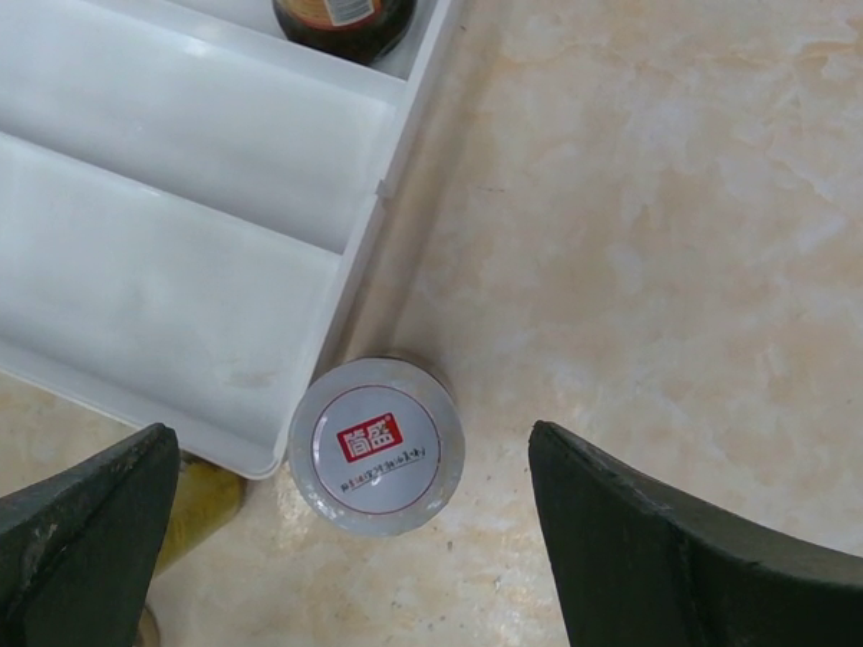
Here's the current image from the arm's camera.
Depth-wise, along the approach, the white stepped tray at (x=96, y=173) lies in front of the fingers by 194 mm.
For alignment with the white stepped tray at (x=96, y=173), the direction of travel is left.
